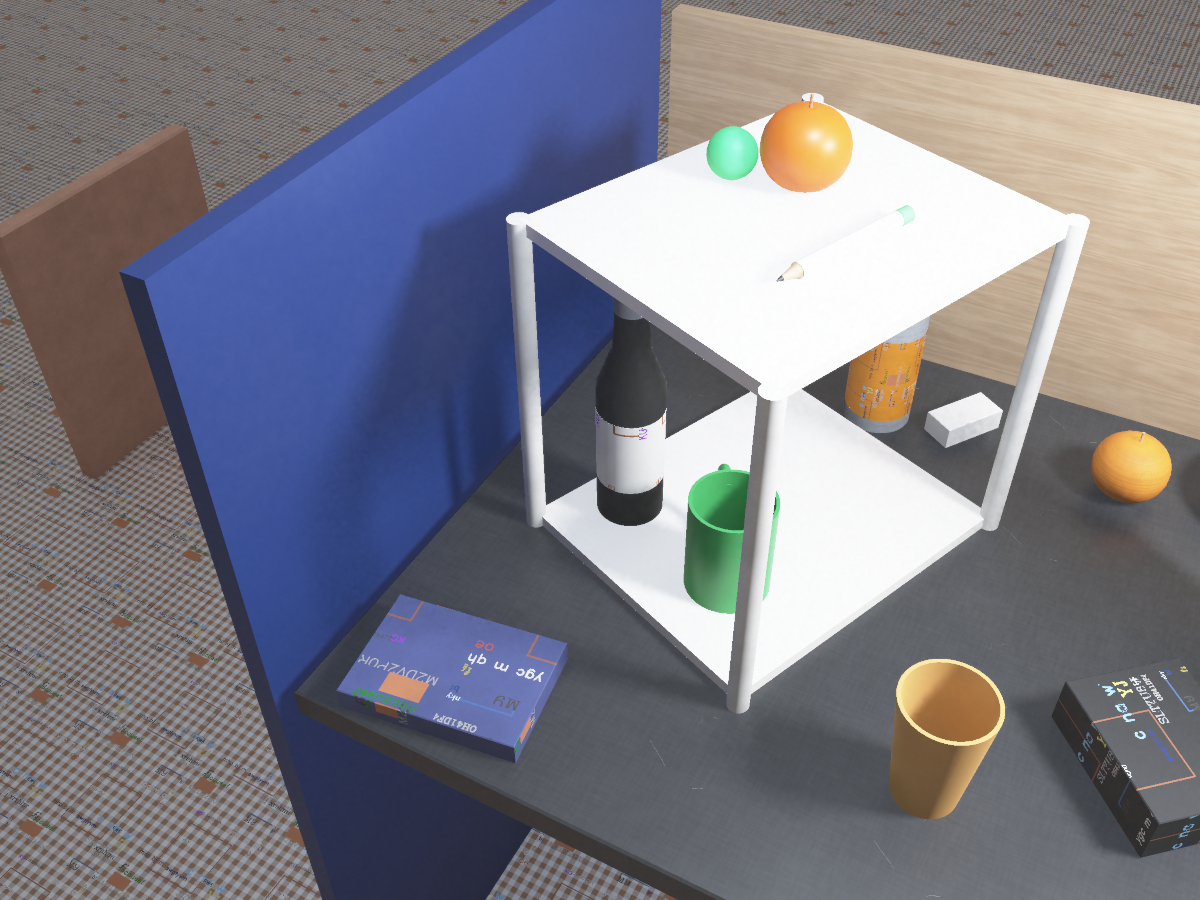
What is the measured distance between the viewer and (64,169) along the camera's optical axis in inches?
119.35

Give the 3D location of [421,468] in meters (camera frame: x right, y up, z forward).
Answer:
(-0.156, -0.016, 1.051)

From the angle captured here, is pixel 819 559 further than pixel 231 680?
No

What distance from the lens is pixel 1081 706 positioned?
0.882m

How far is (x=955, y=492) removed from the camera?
1.100 meters

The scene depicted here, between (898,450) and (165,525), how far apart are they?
1394 mm

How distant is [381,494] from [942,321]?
2.060 feet

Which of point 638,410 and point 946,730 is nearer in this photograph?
point 946,730

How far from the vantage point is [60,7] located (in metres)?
3.828

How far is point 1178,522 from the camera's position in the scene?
1086 mm

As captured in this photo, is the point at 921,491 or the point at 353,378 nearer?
the point at 353,378

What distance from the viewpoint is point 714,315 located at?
0.792 m

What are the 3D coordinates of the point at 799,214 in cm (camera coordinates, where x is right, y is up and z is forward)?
(14.8, 17.4, 88.7)

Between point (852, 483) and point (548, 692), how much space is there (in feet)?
1.179

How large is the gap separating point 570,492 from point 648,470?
0.336ft

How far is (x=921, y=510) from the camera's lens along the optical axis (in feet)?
3.553

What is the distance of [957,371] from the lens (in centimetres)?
125.4
